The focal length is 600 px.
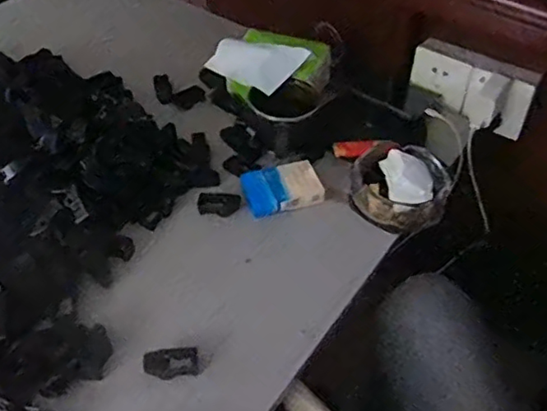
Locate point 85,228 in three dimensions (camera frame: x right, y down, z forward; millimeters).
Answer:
(-201, 24, 647)

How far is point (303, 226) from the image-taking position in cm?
69.5

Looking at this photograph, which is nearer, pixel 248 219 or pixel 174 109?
pixel 248 219

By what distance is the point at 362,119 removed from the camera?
79.9cm

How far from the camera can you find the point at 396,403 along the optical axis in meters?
0.63

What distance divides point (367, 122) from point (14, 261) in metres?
0.46

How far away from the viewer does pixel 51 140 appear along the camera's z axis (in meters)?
0.66

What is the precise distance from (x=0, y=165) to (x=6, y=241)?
0.09 meters

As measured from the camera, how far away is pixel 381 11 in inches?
32.68

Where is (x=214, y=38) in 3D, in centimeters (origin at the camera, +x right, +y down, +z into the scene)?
(-10.2, -28.9, 103.3)

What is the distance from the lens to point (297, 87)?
0.78m

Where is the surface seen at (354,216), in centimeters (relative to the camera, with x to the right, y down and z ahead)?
(9.5, 1.2, 70.2)

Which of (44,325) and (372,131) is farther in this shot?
(372,131)

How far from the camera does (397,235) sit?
2.241ft

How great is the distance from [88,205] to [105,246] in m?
0.05

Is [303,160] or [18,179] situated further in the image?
[303,160]

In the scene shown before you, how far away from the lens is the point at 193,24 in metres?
1.03

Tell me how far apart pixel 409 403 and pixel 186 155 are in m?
0.38

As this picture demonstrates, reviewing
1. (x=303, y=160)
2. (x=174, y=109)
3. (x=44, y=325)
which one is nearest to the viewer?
(x=44, y=325)

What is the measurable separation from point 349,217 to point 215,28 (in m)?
0.49

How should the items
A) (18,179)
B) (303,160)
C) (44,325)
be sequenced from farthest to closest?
(303,160)
(18,179)
(44,325)

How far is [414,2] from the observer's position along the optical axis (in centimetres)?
77.9

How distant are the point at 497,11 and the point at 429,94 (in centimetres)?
18.1
